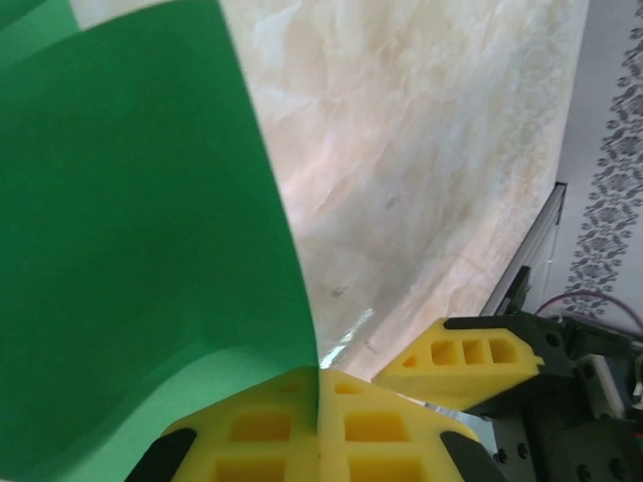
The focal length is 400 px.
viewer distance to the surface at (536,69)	340 mm
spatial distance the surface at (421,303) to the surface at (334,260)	120 mm
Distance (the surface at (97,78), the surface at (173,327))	65 mm
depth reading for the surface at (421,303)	267 mm
